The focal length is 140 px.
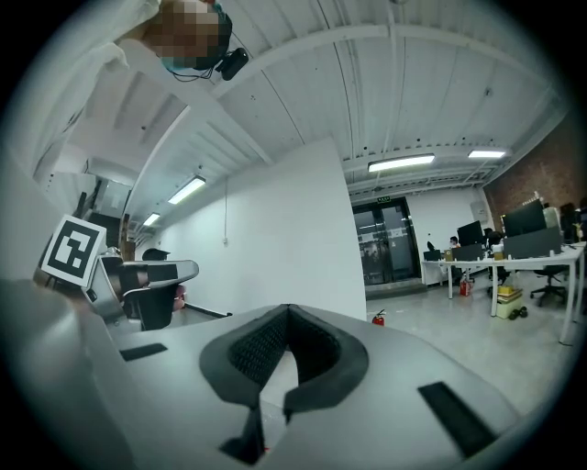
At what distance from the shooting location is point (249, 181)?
2042mm

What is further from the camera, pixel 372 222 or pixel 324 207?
pixel 372 222

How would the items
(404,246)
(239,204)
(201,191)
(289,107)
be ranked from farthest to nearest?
(404,246)
(201,191)
(239,204)
(289,107)

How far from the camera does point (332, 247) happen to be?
1.451 metres

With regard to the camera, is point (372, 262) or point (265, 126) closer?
point (265, 126)

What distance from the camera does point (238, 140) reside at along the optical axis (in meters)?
1.610

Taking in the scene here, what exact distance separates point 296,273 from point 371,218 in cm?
306.4

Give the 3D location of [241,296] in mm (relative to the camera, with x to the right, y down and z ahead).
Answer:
(-735, 844, 1794)

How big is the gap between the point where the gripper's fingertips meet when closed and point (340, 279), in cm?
141.3

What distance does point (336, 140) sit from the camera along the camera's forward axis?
1.774m

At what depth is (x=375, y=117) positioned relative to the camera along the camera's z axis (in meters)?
1.326

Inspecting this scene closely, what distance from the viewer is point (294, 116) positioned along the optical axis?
4.446 ft

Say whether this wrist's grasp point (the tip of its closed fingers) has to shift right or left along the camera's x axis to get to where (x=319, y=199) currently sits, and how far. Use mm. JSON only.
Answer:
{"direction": "right", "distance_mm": 310}

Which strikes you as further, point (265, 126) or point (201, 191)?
point (201, 191)

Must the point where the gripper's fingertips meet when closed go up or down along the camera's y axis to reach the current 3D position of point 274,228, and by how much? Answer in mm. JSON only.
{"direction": "up", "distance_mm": 166}

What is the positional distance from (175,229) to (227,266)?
7.189ft

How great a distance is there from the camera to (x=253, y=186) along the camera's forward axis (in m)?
1.992

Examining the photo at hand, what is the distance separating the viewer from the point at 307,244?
5.107 feet

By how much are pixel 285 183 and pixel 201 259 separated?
1997mm

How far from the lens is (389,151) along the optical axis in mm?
1905

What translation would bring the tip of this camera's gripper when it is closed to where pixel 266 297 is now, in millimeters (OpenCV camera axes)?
(-340, 717, 1545)

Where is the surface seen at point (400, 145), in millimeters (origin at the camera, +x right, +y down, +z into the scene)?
(1805, -1553, 1748)

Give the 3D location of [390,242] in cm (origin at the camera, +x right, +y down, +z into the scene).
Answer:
(259.3, 15.5, 328.8)

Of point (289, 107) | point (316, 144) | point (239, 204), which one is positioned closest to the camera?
point (289, 107)

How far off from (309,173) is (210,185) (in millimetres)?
2061

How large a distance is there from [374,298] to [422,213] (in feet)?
8.713

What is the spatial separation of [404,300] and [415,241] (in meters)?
1.603
